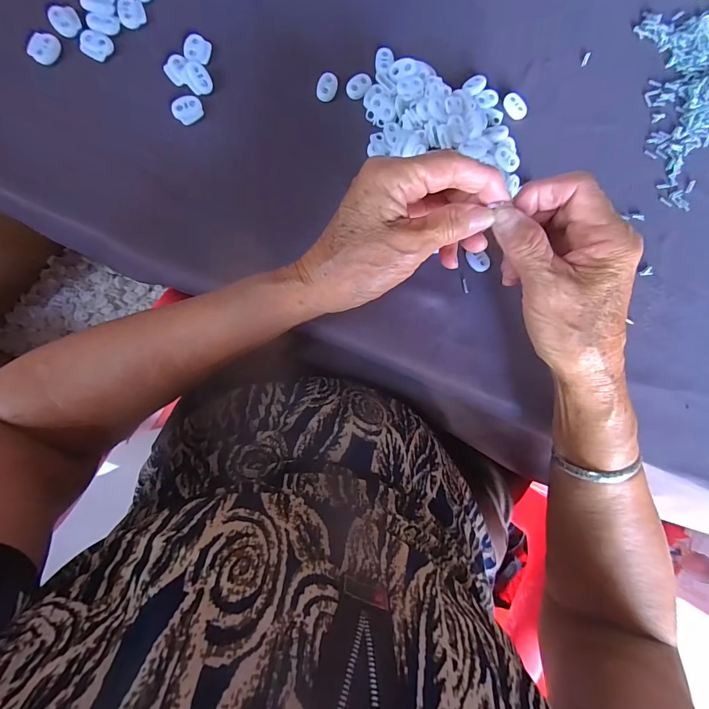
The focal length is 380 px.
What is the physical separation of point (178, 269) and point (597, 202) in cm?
30.2

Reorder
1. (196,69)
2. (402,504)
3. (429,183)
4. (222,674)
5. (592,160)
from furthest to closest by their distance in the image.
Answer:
(592,160)
(196,69)
(402,504)
(429,183)
(222,674)

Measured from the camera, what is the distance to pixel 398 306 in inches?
11.79

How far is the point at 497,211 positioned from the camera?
0.730 ft

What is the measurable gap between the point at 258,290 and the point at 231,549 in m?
0.14

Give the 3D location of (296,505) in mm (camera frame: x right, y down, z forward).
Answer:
(-34, 89, 221)

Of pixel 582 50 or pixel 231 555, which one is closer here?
pixel 231 555

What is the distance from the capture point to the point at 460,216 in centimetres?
21.7

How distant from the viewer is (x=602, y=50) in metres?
0.34

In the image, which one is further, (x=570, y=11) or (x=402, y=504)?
(x=570, y=11)

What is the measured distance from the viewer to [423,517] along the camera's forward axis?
261 millimetres

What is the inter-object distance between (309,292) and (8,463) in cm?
19.1

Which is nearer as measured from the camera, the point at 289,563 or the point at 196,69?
the point at 289,563

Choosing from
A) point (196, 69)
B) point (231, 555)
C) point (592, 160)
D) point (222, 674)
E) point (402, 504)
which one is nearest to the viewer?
point (222, 674)

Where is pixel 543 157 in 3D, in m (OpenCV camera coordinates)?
(0.169, -0.176, 0.337)

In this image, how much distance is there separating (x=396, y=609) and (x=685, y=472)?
30.4 centimetres

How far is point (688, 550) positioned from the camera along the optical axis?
2.575ft

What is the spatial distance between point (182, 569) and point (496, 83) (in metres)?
0.42

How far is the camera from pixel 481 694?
174mm

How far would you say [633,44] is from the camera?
34.6 cm

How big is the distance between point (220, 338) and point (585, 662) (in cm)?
32.4

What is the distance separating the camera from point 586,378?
229 mm

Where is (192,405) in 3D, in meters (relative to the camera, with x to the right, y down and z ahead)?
(-0.148, 0.046, 0.343)
